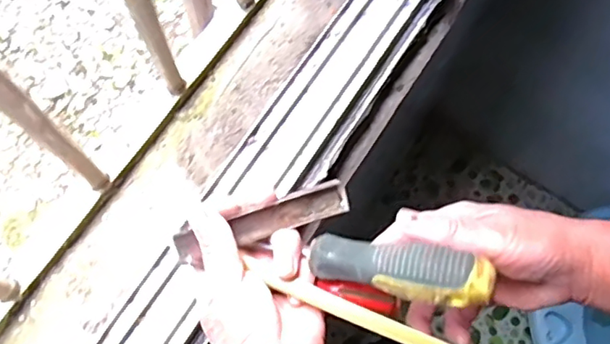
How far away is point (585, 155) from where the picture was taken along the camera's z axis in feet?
5.135

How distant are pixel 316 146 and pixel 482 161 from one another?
1.444m

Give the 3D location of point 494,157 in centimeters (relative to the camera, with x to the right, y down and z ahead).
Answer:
(59.0, -4.6, 177.2)

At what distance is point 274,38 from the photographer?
0.539m

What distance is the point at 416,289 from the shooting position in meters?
0.317

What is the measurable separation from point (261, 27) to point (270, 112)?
88 millimetres

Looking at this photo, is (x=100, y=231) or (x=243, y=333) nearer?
(x=243, y=333)

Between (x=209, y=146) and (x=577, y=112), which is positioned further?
(x=577, y=112)

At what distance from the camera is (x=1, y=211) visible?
2.333 meters

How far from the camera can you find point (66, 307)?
0.462 metres

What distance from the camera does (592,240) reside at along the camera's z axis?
34.2 cm

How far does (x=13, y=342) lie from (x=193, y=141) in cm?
21.6

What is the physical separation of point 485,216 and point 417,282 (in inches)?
2.58

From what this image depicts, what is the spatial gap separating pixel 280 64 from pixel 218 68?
57 millimetres

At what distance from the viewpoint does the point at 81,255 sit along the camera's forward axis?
47.6cm

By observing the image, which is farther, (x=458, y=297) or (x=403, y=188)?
(x=403, y=188)

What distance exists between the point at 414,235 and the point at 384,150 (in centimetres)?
148.7

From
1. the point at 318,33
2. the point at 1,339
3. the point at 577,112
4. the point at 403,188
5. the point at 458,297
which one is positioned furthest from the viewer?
the point at 403,188

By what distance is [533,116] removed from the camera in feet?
5.153

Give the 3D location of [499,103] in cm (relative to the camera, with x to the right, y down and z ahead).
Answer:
(55.0, -19.3, 160.9)

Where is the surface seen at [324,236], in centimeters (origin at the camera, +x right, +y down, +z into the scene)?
(1.2, 4.0, 35.5)

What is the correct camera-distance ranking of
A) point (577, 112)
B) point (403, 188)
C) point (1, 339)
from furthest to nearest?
point (403, 188)
point (577, 112)
point (1, 339)

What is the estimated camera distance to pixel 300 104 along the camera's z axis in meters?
0.514
